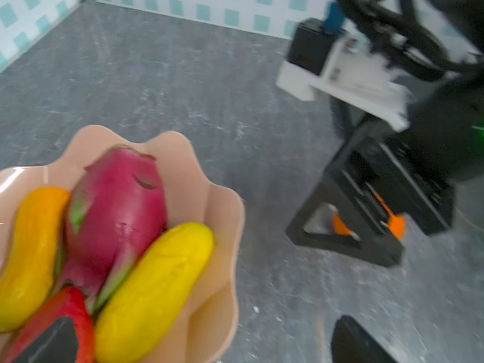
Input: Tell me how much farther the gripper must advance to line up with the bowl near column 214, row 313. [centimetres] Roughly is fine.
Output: 10 cm
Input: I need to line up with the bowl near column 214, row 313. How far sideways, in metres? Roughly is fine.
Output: right by 0.01 m
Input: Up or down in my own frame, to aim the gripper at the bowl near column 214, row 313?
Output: down
